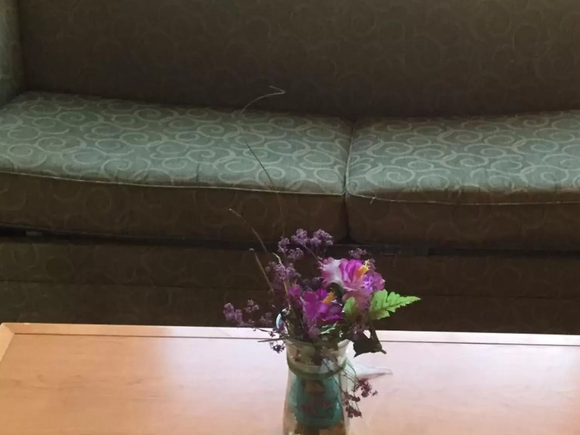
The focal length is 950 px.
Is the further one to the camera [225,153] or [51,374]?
[225,153]

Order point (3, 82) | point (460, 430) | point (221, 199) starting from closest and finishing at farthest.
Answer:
point (460, 430)
point (221, 199)
point (3, 82)

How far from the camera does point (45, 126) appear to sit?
2.25 m

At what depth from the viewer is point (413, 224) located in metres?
2.00

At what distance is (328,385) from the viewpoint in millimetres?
1250

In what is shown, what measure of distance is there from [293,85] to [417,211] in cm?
64

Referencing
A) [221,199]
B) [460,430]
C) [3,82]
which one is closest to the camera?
[460,430]

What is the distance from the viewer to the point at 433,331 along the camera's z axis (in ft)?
5.62

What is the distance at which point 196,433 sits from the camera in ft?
4.50

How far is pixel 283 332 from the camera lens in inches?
47.2

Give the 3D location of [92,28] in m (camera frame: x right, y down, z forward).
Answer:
(-0.50, -0.48, 2.48)

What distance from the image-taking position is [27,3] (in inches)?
98.1

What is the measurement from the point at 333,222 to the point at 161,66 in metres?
0.76

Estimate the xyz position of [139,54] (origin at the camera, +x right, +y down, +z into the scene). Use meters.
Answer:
(-0.38, -0.41, 2.49)

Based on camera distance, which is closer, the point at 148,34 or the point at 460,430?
the point at 460,430

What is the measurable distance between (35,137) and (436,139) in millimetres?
921

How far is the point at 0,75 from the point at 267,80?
0.65 metres

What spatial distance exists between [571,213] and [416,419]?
761 mm

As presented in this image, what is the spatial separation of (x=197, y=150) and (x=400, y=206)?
1.59ft

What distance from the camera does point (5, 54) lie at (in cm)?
240

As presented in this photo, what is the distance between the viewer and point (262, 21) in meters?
2.46

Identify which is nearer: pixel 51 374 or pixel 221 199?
pixel 51 374

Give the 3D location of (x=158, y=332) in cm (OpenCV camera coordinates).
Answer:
(-22, 19, 160)
